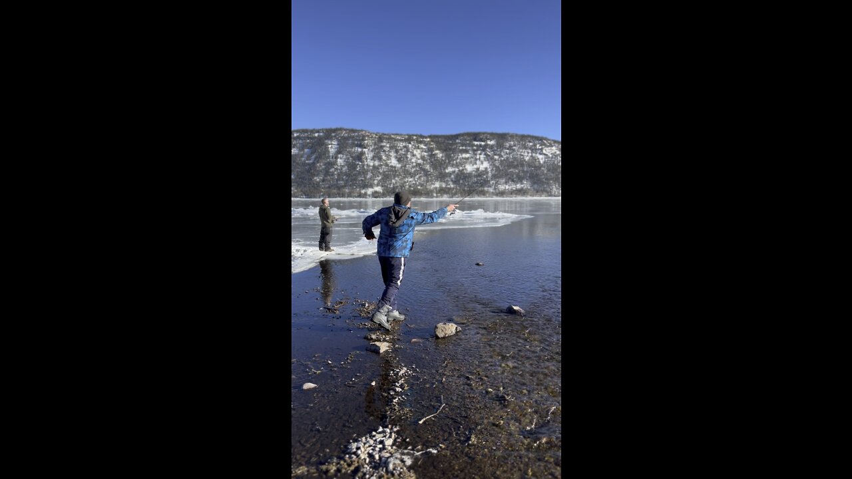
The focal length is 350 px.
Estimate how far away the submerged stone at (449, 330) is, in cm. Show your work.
Endpoints: (434, 333), (461, 327)
Physical span ≈ 32.1 cm
Apparent span = √((461 − 434)² + (333 − 327)²) = 28 px
Depth = focal length × physical span / apparent span = 350 × 32.1 / 28 = 401.2 cm
